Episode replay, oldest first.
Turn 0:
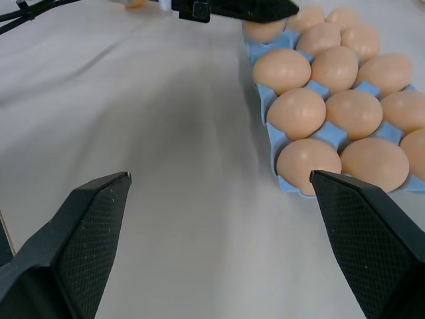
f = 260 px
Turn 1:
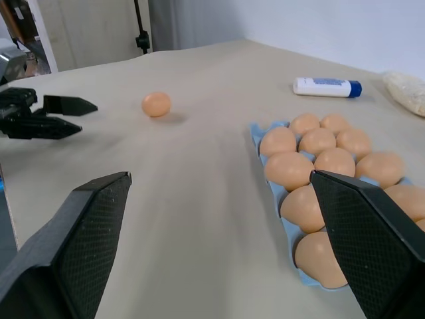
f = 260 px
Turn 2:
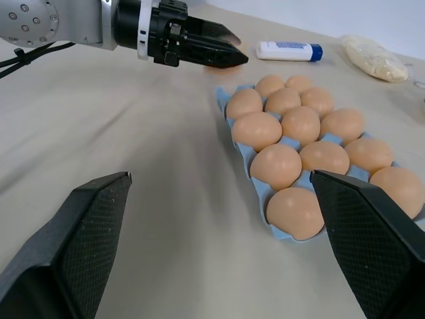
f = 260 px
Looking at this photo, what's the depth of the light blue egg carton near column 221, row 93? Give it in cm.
34.9 cm.
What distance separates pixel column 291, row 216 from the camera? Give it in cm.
19.9 cm.
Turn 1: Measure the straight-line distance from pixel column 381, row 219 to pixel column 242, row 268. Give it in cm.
17.8 cm.
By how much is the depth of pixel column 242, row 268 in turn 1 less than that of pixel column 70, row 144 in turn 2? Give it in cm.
7.4 cm.
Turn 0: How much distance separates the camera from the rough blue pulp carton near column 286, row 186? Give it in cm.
17.8 cm.
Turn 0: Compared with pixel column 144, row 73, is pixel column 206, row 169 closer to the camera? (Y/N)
Y.
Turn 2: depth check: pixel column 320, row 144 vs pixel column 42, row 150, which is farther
Pixel column 42, row 150.
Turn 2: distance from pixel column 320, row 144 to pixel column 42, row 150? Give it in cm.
29.2 cm.
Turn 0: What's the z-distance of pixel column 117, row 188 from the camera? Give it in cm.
8.9 cm.
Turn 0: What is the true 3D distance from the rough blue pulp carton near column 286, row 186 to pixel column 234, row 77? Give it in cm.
15.6 cm.
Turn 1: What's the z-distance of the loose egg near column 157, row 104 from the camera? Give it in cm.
42.8 cm.
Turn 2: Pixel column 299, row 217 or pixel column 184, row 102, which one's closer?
Pixel column 299, row 217.
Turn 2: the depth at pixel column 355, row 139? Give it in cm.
27.8 cm.
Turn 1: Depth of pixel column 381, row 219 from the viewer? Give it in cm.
6.4 cm.
